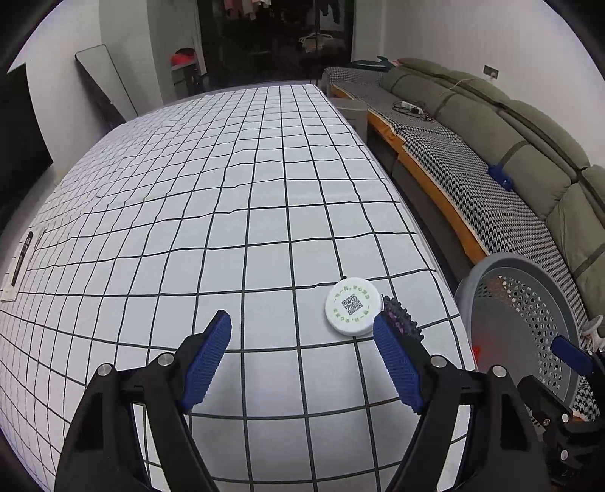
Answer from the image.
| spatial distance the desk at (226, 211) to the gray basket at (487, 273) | 32.8 centimeters |
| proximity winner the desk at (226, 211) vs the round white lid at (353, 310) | the round white lid |
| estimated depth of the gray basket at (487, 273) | 23.0 centimeters |
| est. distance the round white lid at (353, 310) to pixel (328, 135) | 31.1 centimeters |
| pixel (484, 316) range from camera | 30.3 centimeters |
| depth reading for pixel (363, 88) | 187.1 centimeters |
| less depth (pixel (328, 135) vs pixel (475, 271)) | pixel (475, 271) |
